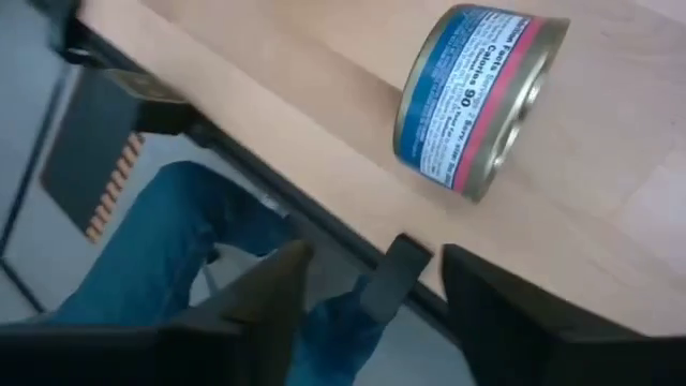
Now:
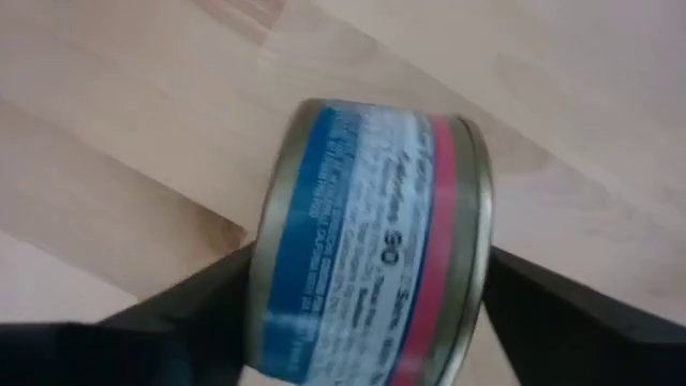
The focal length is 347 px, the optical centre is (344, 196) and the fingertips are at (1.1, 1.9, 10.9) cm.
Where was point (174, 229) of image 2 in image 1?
[372, 102]
